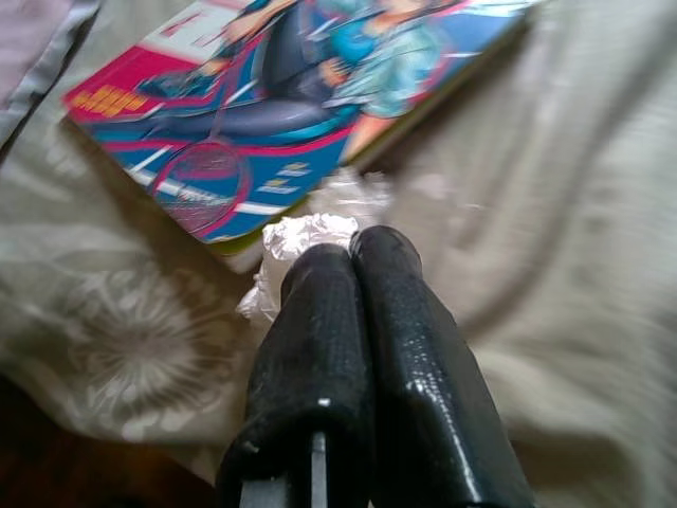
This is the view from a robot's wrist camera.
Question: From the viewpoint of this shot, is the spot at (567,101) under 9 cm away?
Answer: no

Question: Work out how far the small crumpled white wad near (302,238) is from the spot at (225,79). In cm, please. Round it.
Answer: 12 cm

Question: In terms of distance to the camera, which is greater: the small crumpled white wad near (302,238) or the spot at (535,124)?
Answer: the spot at (535,124)

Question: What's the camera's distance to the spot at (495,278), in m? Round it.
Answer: 0.16 m

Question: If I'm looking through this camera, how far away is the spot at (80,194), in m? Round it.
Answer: 0.20 m

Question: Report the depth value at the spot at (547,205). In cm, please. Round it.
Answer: 17 cm

